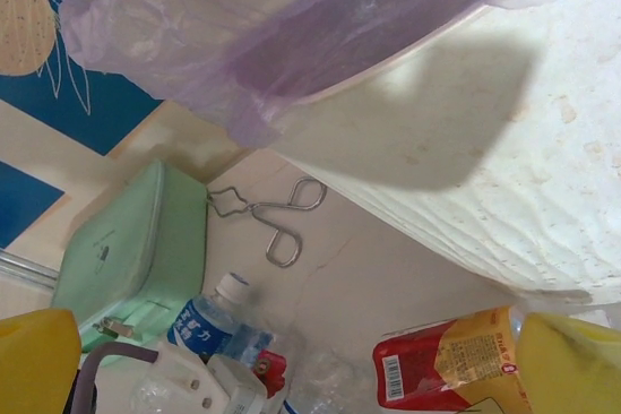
Turning the camera which way, right or left, would succeed in moving the blue-capped bottle at (209,318) toward the centre of the frame?
left
With sorted(objs, key=lambda o: o.x), would the blue-capped bottle at (209,318) appear after or before a detection at the image's centre column?
before
